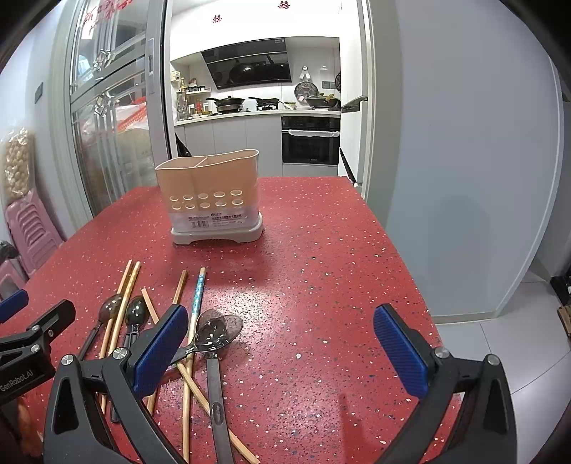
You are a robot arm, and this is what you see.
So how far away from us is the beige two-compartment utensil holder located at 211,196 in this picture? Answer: 0.299m
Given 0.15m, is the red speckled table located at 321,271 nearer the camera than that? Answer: no
